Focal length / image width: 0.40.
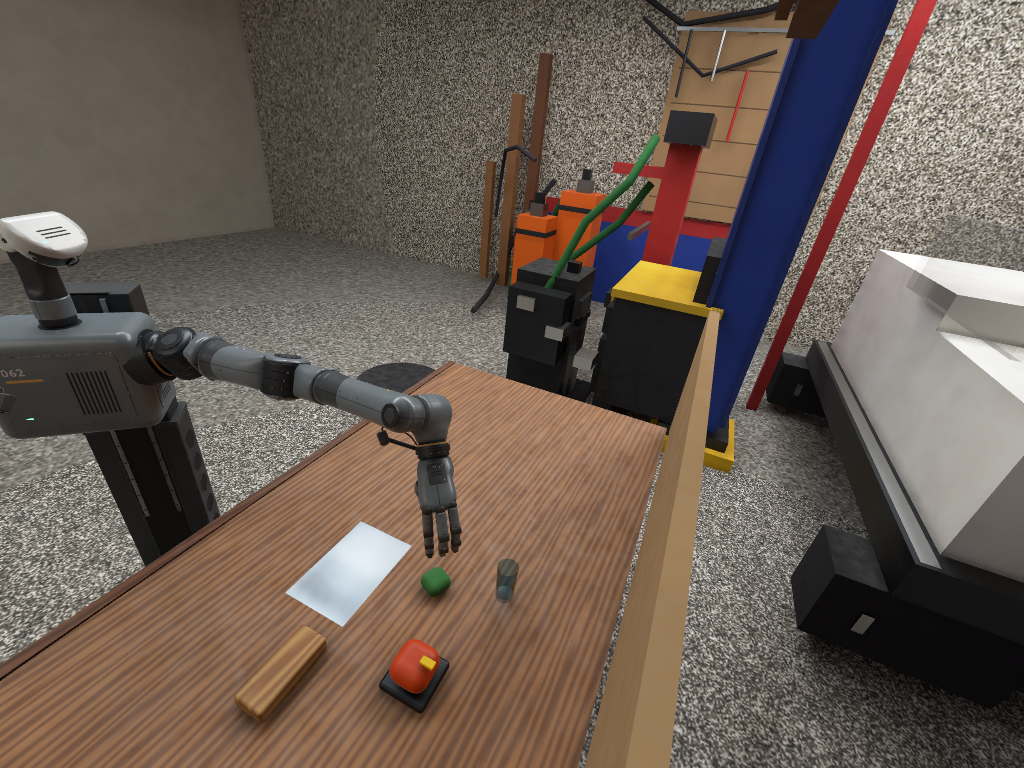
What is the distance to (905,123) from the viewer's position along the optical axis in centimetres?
394.5

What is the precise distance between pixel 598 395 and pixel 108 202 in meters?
6.661

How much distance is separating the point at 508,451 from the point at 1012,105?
5.398 meters

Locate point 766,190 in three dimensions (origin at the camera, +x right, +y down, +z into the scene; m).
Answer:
(1.324, -1.007, 2.271)

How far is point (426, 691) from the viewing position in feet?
2.437

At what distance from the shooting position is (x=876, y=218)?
4.293 meters

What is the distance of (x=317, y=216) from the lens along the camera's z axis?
721.7 cm

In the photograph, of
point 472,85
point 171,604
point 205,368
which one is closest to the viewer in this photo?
point 171,604

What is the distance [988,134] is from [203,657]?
20.098 feet

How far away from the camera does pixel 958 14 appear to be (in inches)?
140.43

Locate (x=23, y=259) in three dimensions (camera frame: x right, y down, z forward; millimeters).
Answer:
(-959, -244, 857)

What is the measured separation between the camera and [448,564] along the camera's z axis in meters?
0.985

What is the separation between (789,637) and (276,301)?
5.055 metres

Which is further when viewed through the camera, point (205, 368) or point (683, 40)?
point (683, 40)

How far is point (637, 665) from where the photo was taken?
0.435 metres

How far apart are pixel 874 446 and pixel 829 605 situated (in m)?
0.884

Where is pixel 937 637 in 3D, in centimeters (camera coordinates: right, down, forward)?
(154.1, 91.8, 158.1)

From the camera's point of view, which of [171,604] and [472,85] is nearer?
[171,604]

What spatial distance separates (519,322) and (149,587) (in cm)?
234.4

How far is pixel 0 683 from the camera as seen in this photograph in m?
0.706

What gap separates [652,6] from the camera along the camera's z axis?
14.275 feet

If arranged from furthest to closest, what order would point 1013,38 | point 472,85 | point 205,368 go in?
point 472,85
point 1013,38
point 205,368
